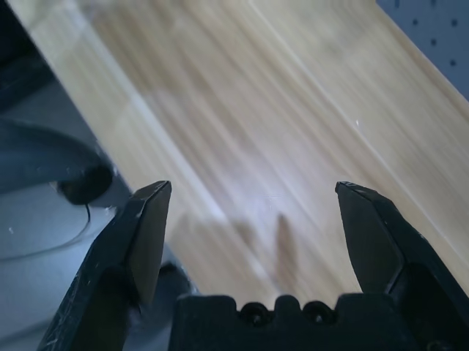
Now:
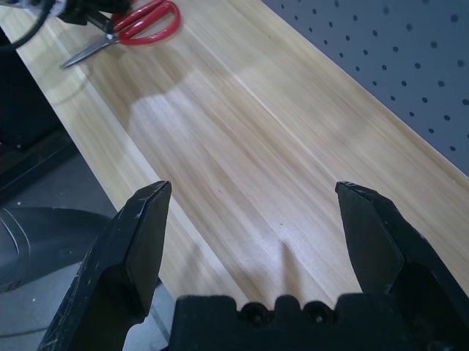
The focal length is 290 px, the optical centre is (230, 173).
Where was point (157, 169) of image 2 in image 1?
[131, 74]
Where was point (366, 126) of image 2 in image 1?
[362, 40]
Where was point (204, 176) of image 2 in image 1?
[183, 84]
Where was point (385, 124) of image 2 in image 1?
[383, 39]
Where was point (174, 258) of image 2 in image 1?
[147, 168]
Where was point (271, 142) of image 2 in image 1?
[258, 52]
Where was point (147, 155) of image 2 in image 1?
[120, 58]
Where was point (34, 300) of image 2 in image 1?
[10, 229]
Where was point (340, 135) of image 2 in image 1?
[333, 48]
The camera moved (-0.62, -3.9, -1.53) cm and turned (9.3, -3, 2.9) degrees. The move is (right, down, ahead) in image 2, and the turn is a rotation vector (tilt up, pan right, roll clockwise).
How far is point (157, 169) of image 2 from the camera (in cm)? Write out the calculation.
Same point in image 1: (131, 74)
Lens distortion: small
With the camera's turn undone = (131, 74) rotated by (-9.3, 3, -2.9) degrees = (148, 130)
Parallax in y = 130 - 169 = -39 px
Pixels from centre = 130 - 173 = -43 px
Depth = (focal length · move down - pixels from centre · move ahead) / parallax = (290 · (-3.9) - (-43) · (-1.53)) / (-39) = (-1131 - 65.79) / (-39) = -1196.79 / (-39) = 30.7 cm
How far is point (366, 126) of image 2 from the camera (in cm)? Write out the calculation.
Same point in image 1: (362, 40)
Lens distortion: small
With the camera's turn undone = (362, 40) rotated by (-9.3, 3, -2.9) degrees = (367, 85)
Parallax in y = 85 - 126 = -41 px
Pixels from centre = 85 - 173 = -88 px
Depth = (focal length · move down - pixels from centre · move ahead) / parallax = (290 · (-3.9) - (-88) · (-1.53)) / (-41) = (-1131 - 134.64) / (-41) = -1265.64 / (-41) = 30.9 cm
